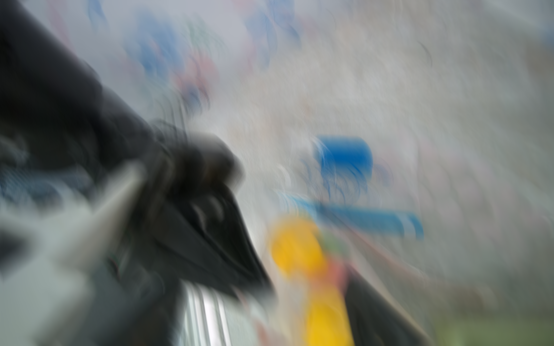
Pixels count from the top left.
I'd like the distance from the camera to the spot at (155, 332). 7.3 centimetres
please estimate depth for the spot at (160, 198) 12.1 centimetres
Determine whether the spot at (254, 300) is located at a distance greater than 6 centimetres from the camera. Yes
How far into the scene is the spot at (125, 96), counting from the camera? 58.3 centimetres
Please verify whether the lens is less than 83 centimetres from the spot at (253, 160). Yes
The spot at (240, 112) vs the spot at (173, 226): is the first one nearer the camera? No
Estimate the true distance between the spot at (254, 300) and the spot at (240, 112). 46.1 centimetres
